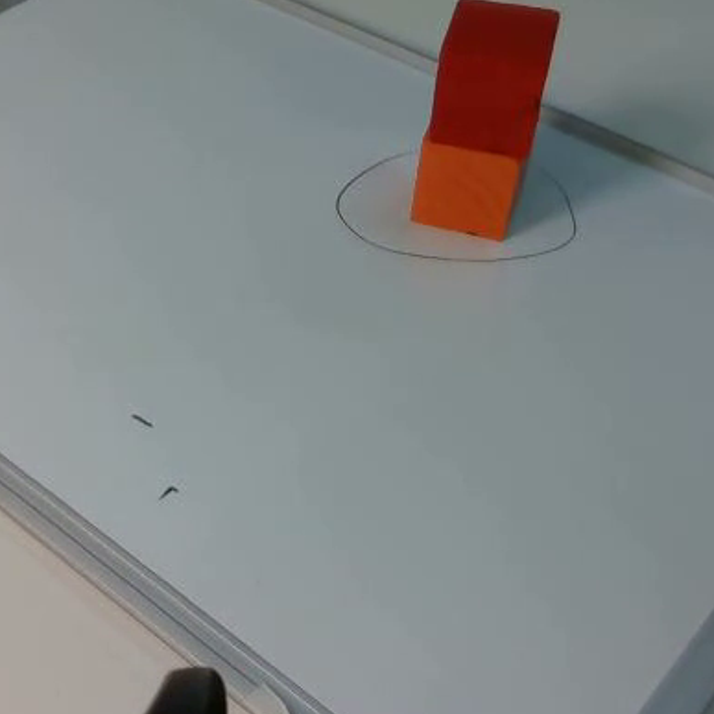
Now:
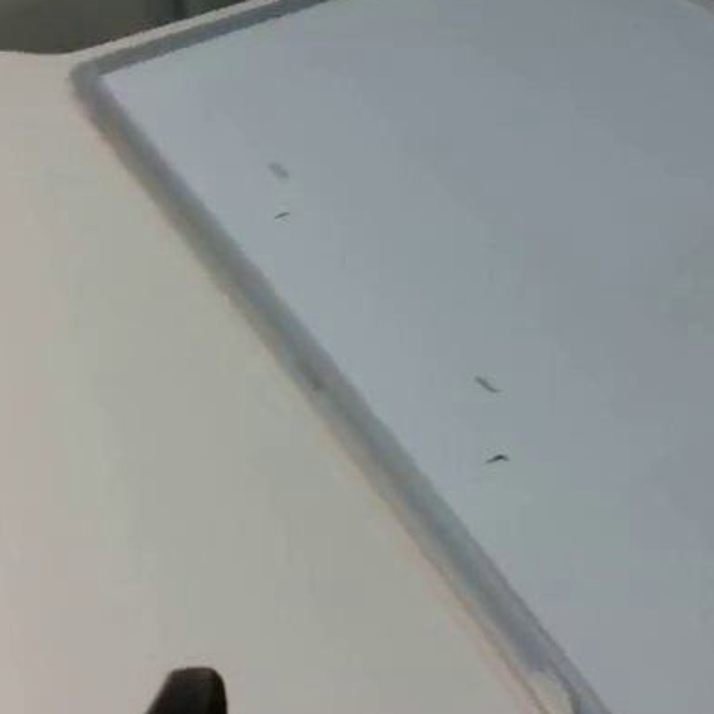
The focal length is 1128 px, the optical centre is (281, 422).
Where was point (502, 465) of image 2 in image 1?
[174, 497]
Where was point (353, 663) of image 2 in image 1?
out of view
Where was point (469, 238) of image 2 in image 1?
[92, 277]
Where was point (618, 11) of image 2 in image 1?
[183, 21]
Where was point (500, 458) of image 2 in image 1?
[171, 491]
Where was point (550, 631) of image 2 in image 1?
[256, 647]
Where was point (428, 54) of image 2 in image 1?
[8, 98]
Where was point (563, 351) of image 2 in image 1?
[207, 367]
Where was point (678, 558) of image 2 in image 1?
[354, 538]
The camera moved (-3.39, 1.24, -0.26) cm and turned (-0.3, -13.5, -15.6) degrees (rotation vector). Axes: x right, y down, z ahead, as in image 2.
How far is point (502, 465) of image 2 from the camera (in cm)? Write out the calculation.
Match in image 1: (174, 497)
Lens distortion: small
With the camera's turn undone = (174, 497) rotated by (0.3, 13.5, 15.6) degrees = (422, 496)
Parallax in x = 422 - 502 = -80 px
Pixels from centre = 422 - 281 = 141 px
Depth = (focal length * move right - pixels from centre * move ahead) / parallax = (1128 * (-3.39) - 141 * (-0.26)) / (-80) = (-3823.92 - (-36.66)) / (-80) = -3787.26 / (-80) = 47.3 cm
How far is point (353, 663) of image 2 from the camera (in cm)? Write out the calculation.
Match in image 1: out of view, so can't triangulate
Depth ~ 42.6 cm
